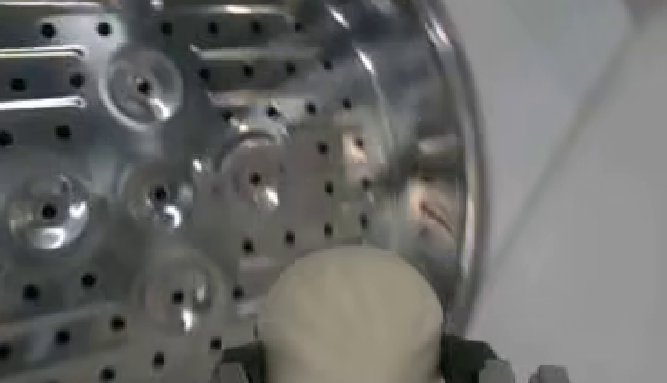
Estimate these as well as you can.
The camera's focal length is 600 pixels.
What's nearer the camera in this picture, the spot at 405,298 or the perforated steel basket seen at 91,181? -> the spot at 405,298
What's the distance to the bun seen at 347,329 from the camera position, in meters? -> roughly 0.225 m
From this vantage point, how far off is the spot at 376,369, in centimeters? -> roughly 21.9 cm
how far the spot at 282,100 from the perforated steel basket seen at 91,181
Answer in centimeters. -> roughly 10.8 cm
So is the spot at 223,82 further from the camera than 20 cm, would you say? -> yes
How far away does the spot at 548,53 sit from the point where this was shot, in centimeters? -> roughly 64.7 cm
